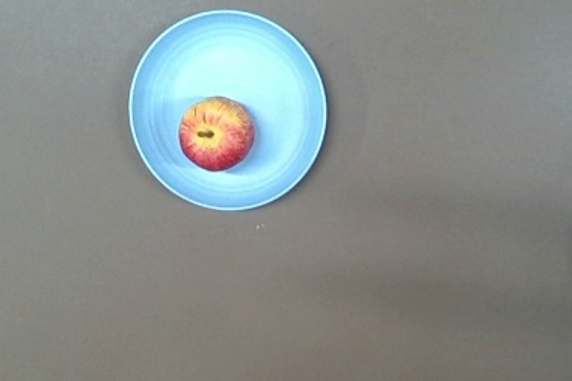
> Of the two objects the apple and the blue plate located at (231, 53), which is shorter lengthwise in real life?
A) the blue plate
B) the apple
B) the apple
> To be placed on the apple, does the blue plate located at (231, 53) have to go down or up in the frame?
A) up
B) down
B) down
